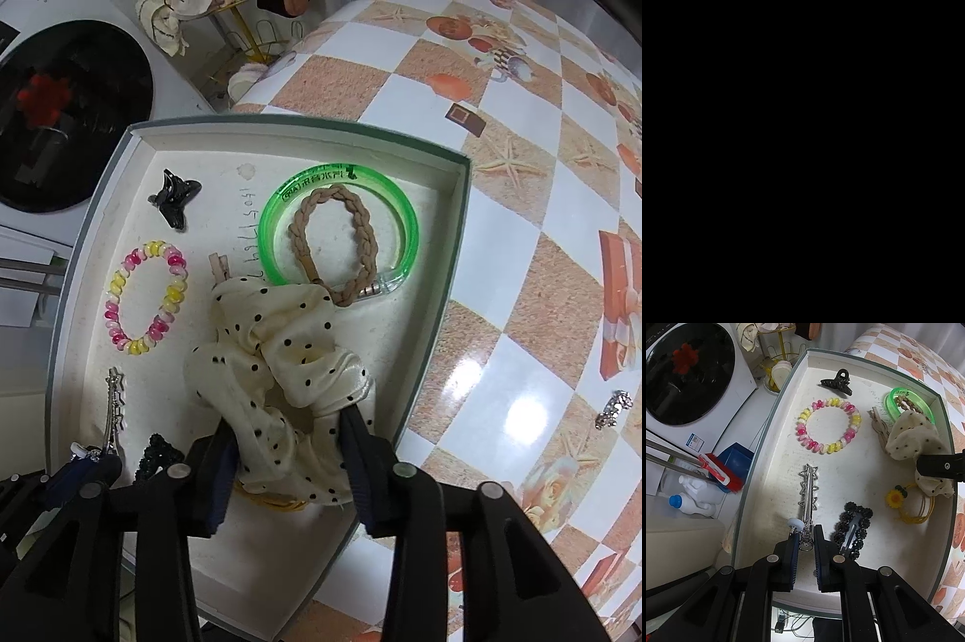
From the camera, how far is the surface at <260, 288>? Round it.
11 cm
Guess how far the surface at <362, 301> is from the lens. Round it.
15 cm
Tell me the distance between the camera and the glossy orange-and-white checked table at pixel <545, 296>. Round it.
14 cm
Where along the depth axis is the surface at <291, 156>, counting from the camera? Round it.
16 cm
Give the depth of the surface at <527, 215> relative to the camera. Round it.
14 cm
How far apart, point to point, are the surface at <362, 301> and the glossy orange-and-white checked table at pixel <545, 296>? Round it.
11 cm
